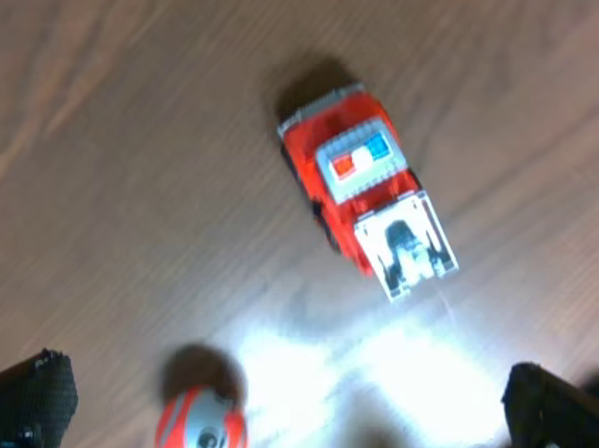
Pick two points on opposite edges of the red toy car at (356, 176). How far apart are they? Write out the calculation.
Physical size ~ 11.3 cm
Opposite edges: (318, 100), (410, 285)
Size in pixels = sqrt((410 - 318)**2 + (285 - 100)**2) = 207 px
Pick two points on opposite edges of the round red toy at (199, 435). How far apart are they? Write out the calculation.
Physical size ~ 5.5 cm
Opposite edges: (155, 435), (246, 435)
Size in pixels = 246 - 155 = 91 px
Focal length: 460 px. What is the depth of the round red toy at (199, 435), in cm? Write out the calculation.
Distance from the camera = focal length * physical size / size in pixels = 460 * 5.5 / 91 = 27.8 cm
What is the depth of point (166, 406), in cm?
32.1
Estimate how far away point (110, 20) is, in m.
0.269
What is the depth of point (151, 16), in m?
0.270
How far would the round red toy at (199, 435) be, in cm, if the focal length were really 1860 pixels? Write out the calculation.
Distance from the camera = focal length * physical size / size in pixels = 1860 * 5.5 / 91 = 112.4 cm
